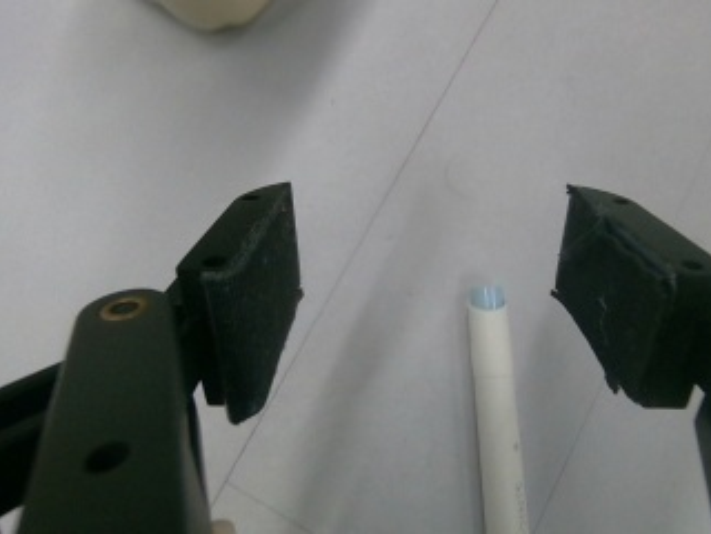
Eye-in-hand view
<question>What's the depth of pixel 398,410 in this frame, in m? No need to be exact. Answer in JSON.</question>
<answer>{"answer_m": 0.15}</answer>
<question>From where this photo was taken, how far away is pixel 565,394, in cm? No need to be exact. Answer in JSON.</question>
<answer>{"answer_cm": 15}</answer>
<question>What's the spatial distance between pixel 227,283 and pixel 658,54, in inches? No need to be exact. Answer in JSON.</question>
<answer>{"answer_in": 7}</answer>
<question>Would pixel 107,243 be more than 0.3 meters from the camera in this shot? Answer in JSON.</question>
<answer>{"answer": false}</answer>
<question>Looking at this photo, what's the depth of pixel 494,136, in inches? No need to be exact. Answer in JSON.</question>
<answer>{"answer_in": 6}</answer>
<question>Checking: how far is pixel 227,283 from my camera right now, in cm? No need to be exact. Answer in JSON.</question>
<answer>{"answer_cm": 8}</answer>
